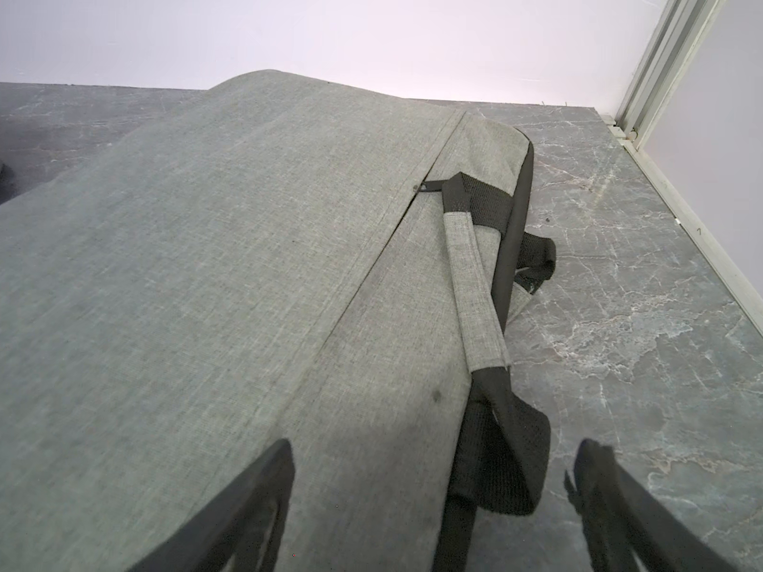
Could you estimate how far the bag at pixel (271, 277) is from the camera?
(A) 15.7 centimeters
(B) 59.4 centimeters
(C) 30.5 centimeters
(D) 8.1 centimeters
(A)
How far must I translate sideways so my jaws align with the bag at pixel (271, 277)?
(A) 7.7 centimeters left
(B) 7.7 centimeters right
(A)
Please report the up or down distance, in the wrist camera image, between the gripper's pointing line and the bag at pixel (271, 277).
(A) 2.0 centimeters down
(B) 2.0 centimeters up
(B)
